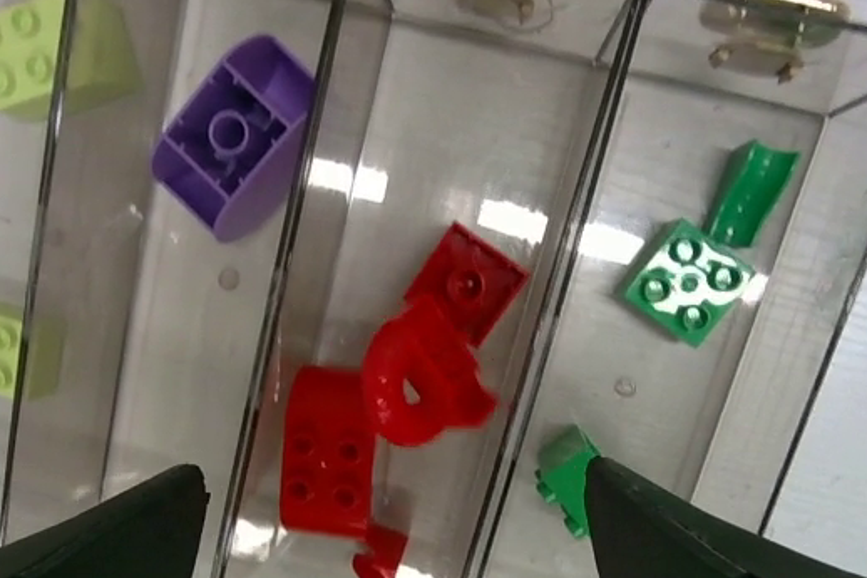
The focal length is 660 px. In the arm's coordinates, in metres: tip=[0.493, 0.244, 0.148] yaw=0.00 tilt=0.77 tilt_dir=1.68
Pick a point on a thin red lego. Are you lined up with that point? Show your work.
Thin red lego: pixel (419, 352)
Where the gripper would land if lowered vertically: (427, 421)
Gap right in the image ~ -0.002 m
Gap up in the image ~ 0.024 m
Image right, in the arm's axes = (cos(yaw), sin(yaw)) = (cos(0.00), sin(0.00)) = (1.000, 0.000)
Image up, in the arm's axes = (-sin(yaw), cos(yaw)) = (0.000, 1.000)
Move = gap right * image right + gap up * image up = -0.002 * (1.000, 0.000) + 0.024 * (0.000, 1.000) = (-0.002, 0.024) m
Target = tip + move = (0.493, 0.244) + (-0.002, 0.024) = (0.491, 0.268) m
Distance to move = sqrt((-0.002)**2 + 0.024**2) = 0.024 m
Lined up (within 0.02 m)? 0.024 >= 0.02, so no
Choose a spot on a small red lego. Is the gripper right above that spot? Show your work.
Small red lego: pixel (330, 443)
Where the gripper would land if lowered vertically: (427, 421)
Gap right in the image ~ -0.033 m
Gap up in the image ~ -0.006 m
Image right, in the arm's axes = (cos(yaw), sin(yaw)) = (cos(0.00), sin(0.00)) = (1.000, 0.000)
Image up, in the arm's axes = (-sin(yaw), cos(yaw)) = (0.000, 1.000)
Move = gap right * image right + gap up * image up = -0.033 * (1.000, 0.000) + (-0.006) * (0.000, 1.000) = (-0.033, -0.006) m
Target = tip + move = (0.493, 0.244) + (-0.033, -0.006) = (0.460, 0.238) m
Distance to move = sqrt((-0.033)**2 + (-0.006)**2) = 0.034 m
Lined up (within 0.02 m)? 0.034 >= 0.02, so no
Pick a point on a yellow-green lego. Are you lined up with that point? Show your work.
Yellow-green lego: pixel (17, 41)
Where the gripper would land if lowered vertically: (427, 421)
Gap right in the image ~ -0.147 m
Gap up in the image ~ 0.136 m
Image right, in the arm's axes = (cos(yaw), sin(yaw)) = (cos(0.00), sin(0.00)) = (1.000, 0.000)
Image up, in the arm's axes = (-sin(yaw), cos(yaw)) = (0.000, 1.000)
Move = gap right * image right + gap up * image up = -0.147 * (1.000, 0.000) + 0.136 * (0.000, 1.000) = (-0.147, 0.136) m
Target = tip + move = (0.493, 0.244) + (-0.147, 0.136) = (0.346, 0.380) m
Distance to move = sqrt((-0.147)**2 + 0.136**2) = 0.200 m
Lined up (within 0.02 m)? 0.200 >= 0.02, so no
